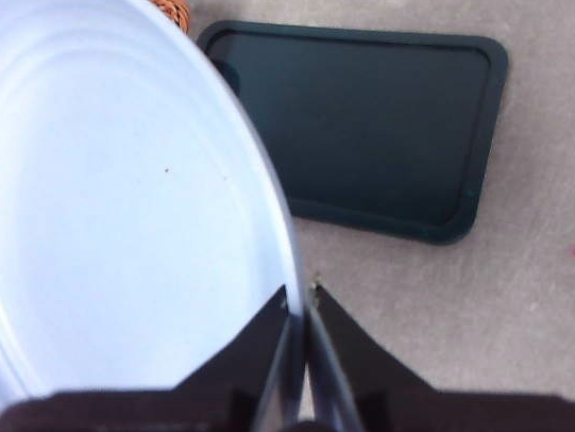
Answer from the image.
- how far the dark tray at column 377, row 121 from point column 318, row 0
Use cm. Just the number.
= 13.7
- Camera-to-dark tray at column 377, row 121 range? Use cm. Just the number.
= 37.4
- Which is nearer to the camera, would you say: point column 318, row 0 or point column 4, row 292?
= point column 4, row 292
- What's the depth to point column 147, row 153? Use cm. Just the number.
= 16.2
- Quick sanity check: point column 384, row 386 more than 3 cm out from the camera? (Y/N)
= Y
